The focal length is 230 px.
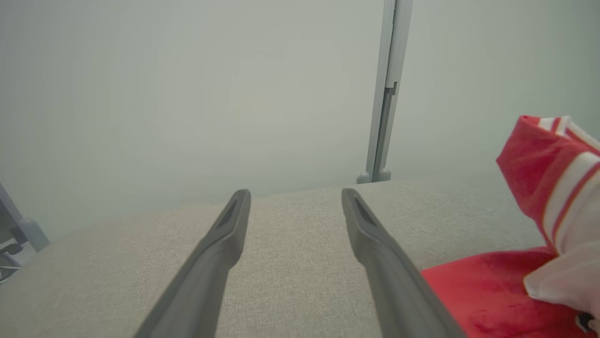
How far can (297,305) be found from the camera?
0.668 ft

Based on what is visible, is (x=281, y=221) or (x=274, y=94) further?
(x=274, y=94)

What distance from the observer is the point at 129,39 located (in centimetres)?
44.7

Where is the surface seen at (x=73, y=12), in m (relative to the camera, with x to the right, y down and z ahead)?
(-0.437, -0.320, 0.403)

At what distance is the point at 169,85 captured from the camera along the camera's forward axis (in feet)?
1.65

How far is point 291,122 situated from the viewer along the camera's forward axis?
60.3 centimetres

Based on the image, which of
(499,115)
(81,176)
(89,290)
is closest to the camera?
(89,290)

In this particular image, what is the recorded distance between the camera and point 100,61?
0.45 metres

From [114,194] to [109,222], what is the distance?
0.30 meters

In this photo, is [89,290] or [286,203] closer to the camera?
[89,290]

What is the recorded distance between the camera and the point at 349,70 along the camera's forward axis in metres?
0.58

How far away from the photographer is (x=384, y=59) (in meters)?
0.59

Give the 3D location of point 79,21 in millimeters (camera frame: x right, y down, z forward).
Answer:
(-430, -307, 412)

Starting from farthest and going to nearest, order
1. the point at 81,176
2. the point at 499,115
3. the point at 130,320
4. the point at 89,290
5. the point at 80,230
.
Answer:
the point at 499,115 > the point at 81,176 > the point at 80,230 > the point at 89,290 > the point at 130,320

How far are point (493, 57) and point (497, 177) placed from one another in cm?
44.7

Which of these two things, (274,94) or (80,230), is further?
(274,94)

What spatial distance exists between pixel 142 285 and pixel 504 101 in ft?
3.32

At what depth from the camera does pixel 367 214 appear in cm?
9.0

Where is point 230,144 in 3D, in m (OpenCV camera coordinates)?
(-0.180, -0.090, 0.592)

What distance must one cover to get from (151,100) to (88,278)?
404 millimetres

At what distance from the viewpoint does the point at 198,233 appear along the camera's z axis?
30.4 cm

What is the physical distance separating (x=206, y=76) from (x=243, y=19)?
146mm

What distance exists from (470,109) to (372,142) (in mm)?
333
